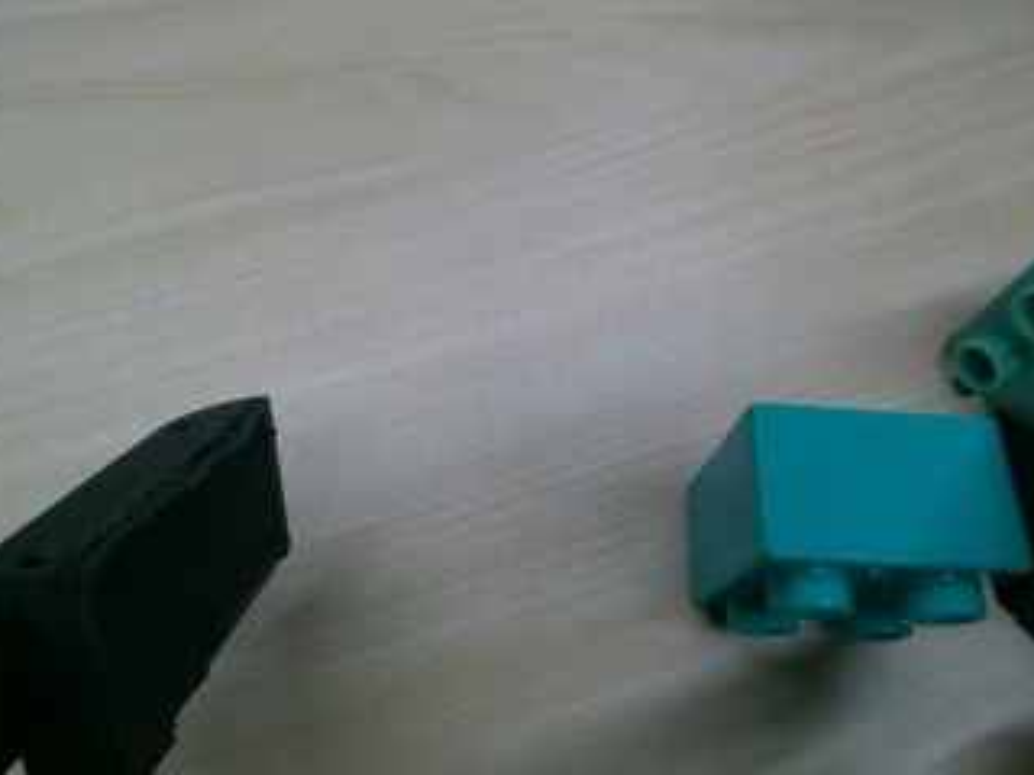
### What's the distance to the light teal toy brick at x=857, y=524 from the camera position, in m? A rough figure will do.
approx. 0.08 m

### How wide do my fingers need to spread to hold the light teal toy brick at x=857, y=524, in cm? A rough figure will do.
approx. 4 cm

